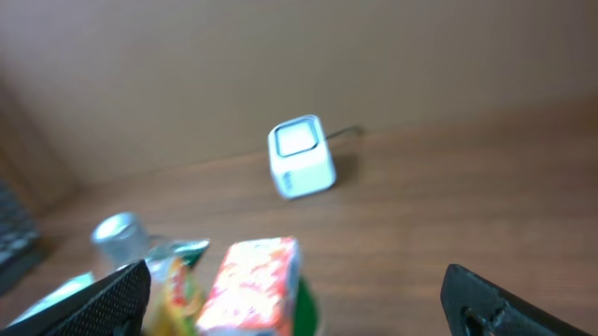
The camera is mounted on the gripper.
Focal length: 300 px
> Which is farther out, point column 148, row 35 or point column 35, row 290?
Farther: point column 148, row 35
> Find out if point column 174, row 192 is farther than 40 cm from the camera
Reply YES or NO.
YES.
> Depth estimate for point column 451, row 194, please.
37.6 cm.
